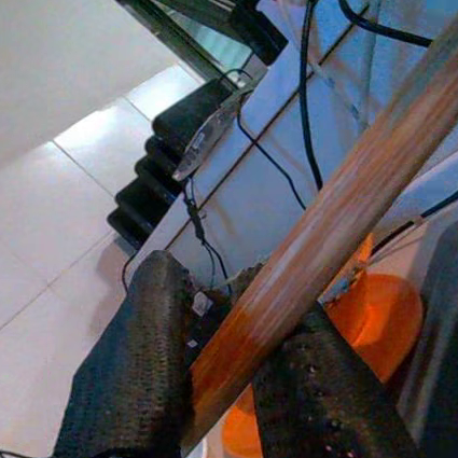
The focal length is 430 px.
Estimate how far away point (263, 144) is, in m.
0.52
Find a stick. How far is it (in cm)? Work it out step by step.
Location: (348, 196)
Opposite edges: (322, 189), (371, 229)
Apparent span = √((371 - 322)² + (229 - 189)²) = 63 px
True span ≈ 1.1 cm
Depth = focal length · true span / apparent span = 430 · 1.1 / 63 = 7.5 cm
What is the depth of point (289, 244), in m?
0.08
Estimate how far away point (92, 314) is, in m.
0.89
